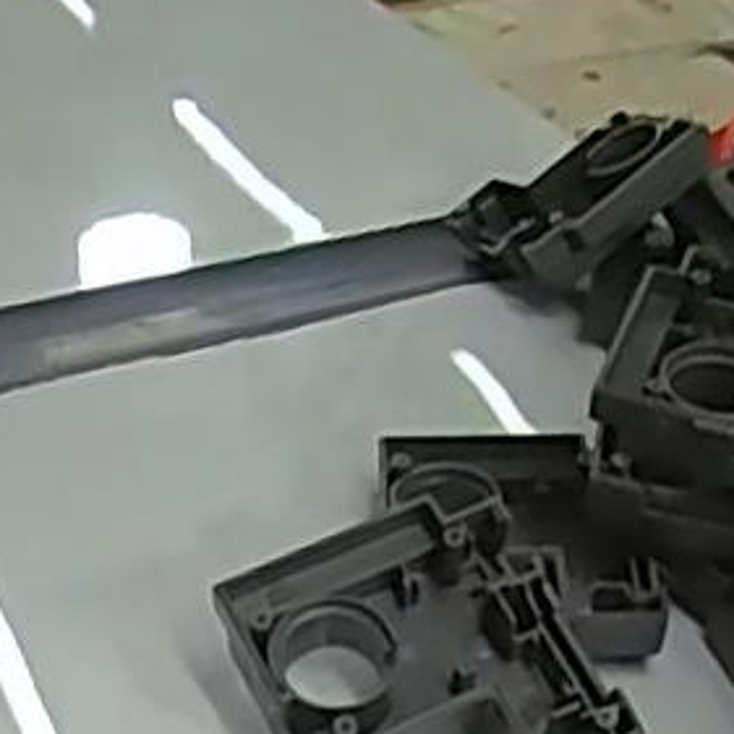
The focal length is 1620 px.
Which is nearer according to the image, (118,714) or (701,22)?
(118,714)

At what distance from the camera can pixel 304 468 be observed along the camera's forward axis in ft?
1.657

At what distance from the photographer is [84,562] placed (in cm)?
45.4

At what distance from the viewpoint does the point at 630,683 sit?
16.54 inches

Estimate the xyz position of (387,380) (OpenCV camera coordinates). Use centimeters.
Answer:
(0.7, 0.4, 53.8)

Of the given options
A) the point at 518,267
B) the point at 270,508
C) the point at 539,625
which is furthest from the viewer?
the point at 518,267

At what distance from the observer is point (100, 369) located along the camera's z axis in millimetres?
543

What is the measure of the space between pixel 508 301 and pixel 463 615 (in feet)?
0.601

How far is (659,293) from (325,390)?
0.436 feet

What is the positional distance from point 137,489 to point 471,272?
0.182 meters

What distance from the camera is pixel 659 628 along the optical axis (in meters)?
0.412

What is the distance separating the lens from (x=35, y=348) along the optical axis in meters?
0.550

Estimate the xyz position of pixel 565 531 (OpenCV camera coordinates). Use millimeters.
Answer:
(58, 48, 468)

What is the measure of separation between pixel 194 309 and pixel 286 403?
68mm

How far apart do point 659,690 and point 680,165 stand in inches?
8.41

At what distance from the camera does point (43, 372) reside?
0.543m

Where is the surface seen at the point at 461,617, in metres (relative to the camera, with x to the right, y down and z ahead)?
(0.024, 0.065, 0.418)

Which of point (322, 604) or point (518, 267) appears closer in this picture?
point (322, 604)

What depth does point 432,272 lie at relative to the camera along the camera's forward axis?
1.982 feet

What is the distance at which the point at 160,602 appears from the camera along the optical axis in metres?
0.450

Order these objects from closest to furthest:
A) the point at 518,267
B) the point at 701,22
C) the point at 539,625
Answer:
1. the point at 539,625
2. the point at 518,267
3. the point at 701,22

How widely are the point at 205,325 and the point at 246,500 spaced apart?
0.320 ft

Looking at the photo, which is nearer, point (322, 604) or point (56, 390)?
point (322, 604)
